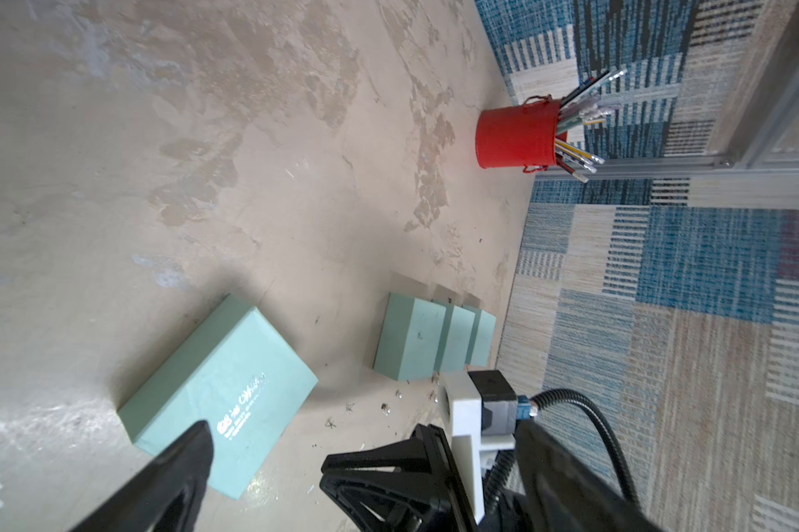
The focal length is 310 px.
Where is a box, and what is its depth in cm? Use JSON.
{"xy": [234, 379], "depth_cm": 19.2}
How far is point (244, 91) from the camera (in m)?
0.211
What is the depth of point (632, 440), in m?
0.625
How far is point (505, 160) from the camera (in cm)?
50.0
